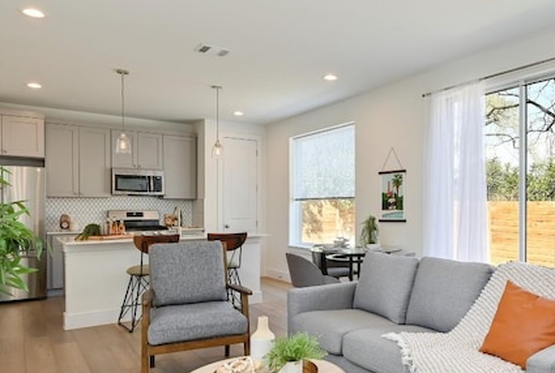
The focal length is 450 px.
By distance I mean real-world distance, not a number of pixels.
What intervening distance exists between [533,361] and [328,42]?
316cm

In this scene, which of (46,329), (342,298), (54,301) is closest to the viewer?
(342,298)

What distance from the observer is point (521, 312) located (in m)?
2.09

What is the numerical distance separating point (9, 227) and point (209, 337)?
1.46 m

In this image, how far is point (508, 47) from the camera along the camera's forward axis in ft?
13.0

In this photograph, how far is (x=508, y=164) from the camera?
4.11 metres

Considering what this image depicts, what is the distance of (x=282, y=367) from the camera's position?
6.22ft

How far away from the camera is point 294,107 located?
22.0 feet

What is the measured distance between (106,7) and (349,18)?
1782mm

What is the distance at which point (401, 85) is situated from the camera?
5.19 m

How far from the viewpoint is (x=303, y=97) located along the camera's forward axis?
6.07m

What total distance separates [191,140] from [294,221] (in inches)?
89.1

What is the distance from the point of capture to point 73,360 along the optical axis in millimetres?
3683

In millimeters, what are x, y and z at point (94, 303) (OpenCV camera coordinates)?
(-1879, 1227, 4844)

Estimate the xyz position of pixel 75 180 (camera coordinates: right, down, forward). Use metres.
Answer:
(-2.95, -0.06, 7.03)

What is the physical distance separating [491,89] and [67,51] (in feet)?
13.2

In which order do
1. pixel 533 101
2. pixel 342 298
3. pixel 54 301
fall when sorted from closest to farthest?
pixel 342 298 → pixel 533 101 → pixel 54 301

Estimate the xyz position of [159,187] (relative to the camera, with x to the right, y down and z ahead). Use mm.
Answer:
(-1875, 29, 7576)

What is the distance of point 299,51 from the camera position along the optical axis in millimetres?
4312

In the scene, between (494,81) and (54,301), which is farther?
(54,301)

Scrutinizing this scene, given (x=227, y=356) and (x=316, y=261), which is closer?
(x=227, y=356)

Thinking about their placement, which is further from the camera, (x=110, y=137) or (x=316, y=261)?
(x=110, y=137)

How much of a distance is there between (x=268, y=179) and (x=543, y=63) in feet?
16.7
